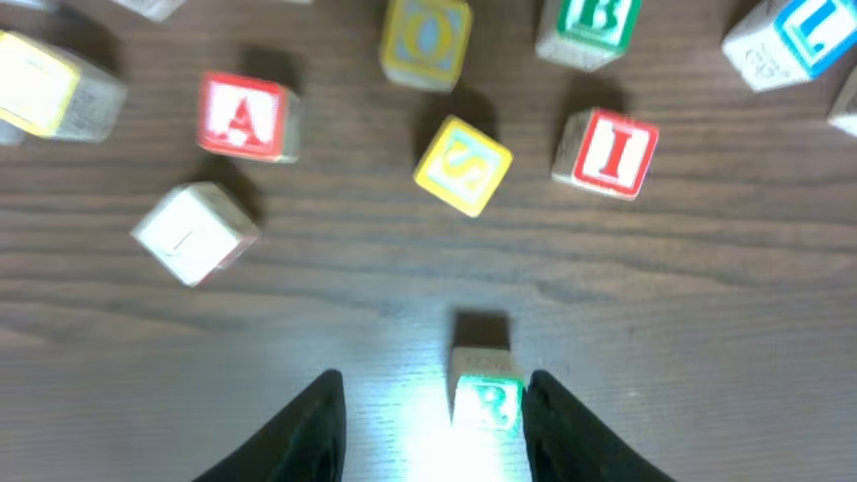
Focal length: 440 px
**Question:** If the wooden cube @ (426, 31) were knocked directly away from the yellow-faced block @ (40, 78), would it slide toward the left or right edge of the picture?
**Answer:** Right

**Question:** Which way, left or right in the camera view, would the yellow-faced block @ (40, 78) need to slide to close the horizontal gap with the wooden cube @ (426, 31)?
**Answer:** Right

